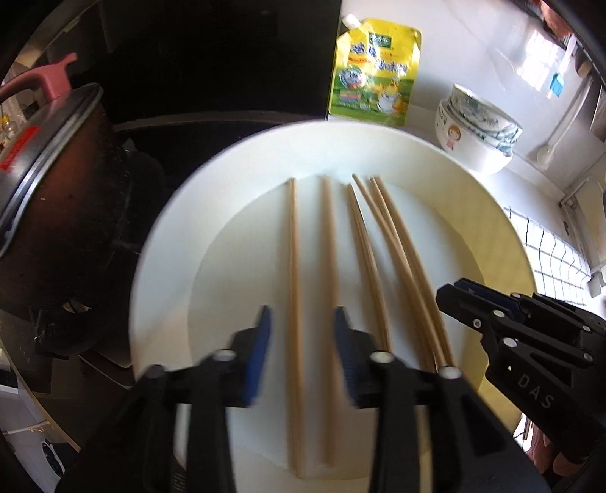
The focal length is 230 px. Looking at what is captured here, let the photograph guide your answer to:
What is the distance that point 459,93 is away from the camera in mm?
190

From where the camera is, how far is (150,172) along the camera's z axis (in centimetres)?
17.8

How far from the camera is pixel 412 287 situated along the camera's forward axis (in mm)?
166

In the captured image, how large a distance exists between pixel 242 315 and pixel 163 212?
0.283ft

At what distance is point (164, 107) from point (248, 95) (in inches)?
6.06

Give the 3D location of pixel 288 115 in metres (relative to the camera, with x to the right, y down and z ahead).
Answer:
(-0.020, -0.197, 0.288)

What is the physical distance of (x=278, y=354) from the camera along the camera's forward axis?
14.3cm

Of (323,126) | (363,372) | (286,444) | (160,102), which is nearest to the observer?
(363,372)

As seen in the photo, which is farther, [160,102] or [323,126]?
[160,102]

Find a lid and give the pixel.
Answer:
(39, 146)

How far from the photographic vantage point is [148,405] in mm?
50

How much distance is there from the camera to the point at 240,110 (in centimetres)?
28.8

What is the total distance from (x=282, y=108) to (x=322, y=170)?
0.16 meters

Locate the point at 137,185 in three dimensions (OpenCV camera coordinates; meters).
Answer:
(-0.147, -0.061, 0.163)

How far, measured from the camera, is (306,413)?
126 millimetres

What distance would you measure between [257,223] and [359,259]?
0.283 ft

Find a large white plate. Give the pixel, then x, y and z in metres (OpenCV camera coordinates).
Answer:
(159, 273), at (-0.085, 0.011, 0.119)

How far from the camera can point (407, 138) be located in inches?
6.69

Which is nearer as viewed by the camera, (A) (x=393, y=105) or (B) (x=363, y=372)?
(B) (x=363, y=372)
